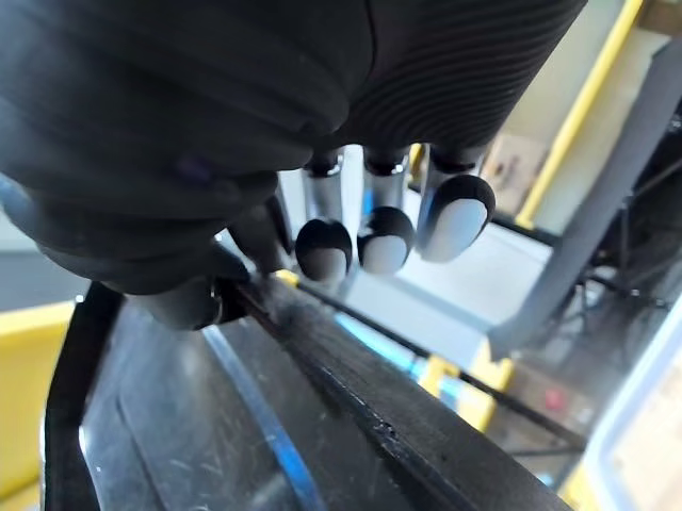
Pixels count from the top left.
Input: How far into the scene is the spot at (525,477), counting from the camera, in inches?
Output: 3.1in
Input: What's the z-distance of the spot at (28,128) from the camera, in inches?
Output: 1.9in
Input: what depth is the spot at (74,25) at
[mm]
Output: 40mm
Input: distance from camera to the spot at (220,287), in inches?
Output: 4.1in
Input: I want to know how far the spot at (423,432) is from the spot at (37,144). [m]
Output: 0.096m
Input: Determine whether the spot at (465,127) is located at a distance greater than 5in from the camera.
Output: no
